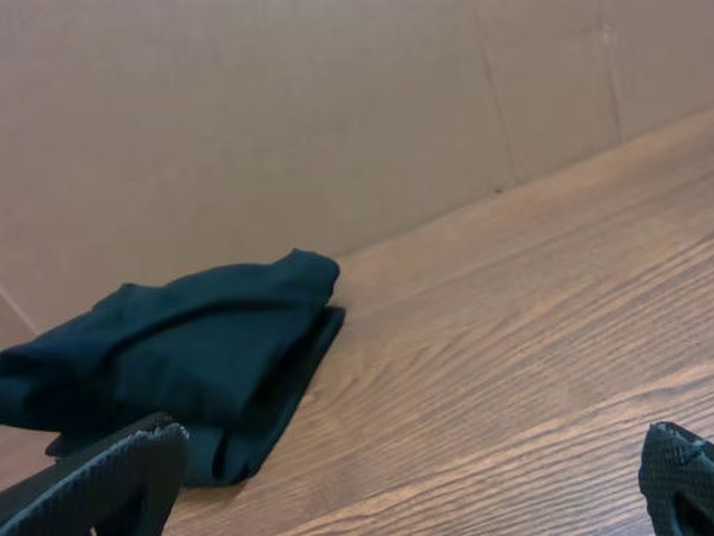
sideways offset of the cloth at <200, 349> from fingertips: 16.0cm left
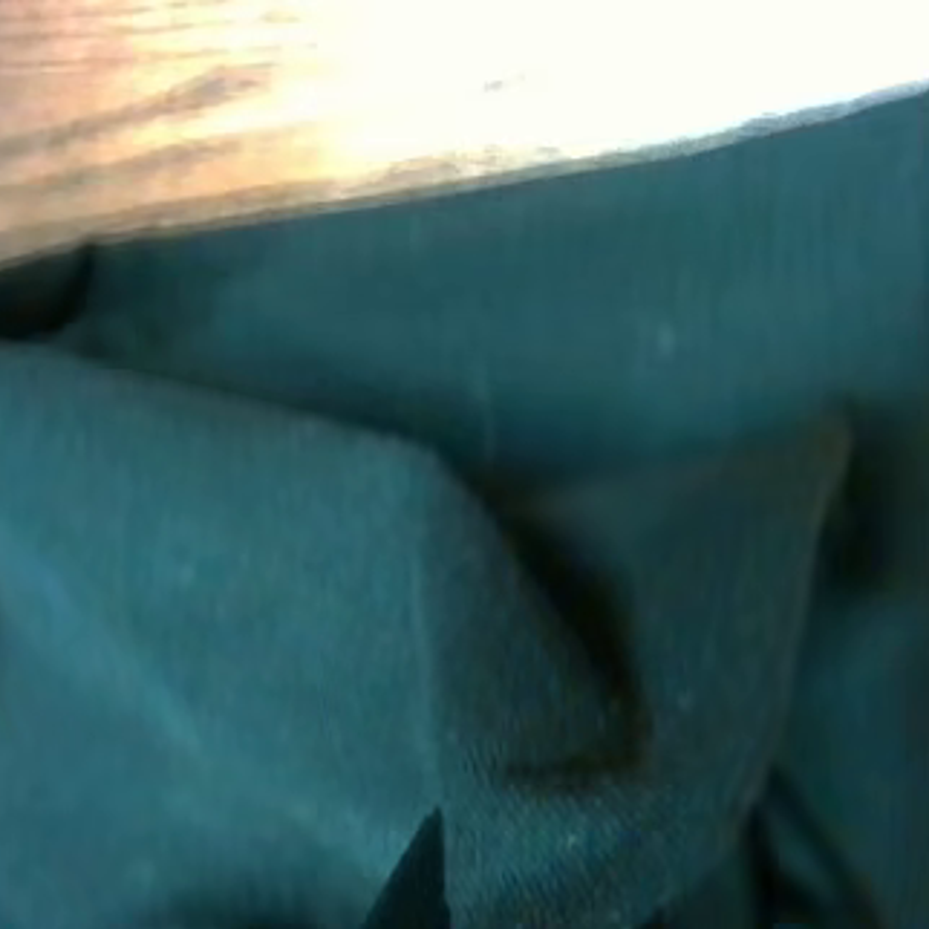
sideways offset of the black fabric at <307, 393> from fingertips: 3.9cm left
